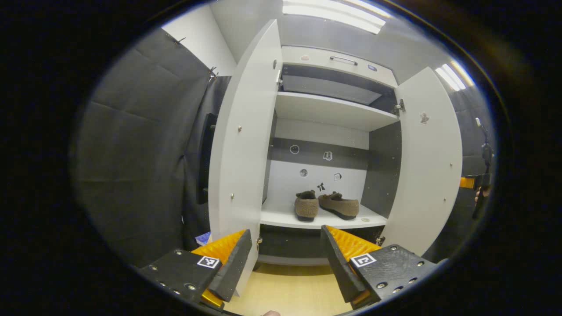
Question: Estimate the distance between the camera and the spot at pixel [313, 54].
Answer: 39.1 centimeters.

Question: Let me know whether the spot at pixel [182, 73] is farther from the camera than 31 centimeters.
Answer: Yes.

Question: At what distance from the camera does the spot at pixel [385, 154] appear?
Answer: 46.5 centimeters.

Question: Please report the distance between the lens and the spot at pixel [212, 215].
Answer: 15.4 centimeters.

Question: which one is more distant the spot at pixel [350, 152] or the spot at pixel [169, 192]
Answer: The spot at pixel [169, 192].

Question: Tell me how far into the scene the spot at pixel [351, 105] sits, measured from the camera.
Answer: 38.5 centimeters.

